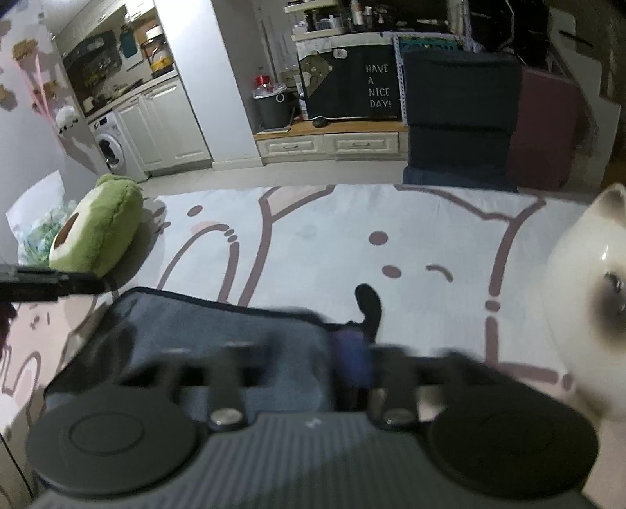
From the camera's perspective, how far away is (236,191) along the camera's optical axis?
400 millimetres

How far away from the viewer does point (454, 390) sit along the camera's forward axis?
6.5 centimetres

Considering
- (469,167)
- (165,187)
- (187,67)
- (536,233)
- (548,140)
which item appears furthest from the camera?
(165,187)

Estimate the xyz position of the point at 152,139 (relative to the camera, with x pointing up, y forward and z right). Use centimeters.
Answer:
(113.2, 212.4, -143.3)

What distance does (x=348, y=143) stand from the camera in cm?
178.7

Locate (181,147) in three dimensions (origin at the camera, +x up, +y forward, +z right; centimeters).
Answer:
(101.0, 215.3, -111.8)

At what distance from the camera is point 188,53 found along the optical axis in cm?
144.4

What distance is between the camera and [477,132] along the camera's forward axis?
0.75 m

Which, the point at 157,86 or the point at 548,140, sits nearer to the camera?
the point at 548,140

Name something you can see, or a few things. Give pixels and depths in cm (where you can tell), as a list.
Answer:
- towel (219,333): 23.7 cm
- white ceramic cat (587,297)

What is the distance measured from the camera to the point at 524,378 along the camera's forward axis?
16.2 centimetres

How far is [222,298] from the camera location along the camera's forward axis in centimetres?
27.3

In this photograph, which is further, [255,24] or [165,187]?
[165,187]

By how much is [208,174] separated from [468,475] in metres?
2.47

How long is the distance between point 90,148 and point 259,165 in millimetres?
1361

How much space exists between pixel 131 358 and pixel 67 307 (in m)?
0.22

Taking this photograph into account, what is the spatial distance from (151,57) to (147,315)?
8.448ft

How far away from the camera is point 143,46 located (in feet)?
4.79
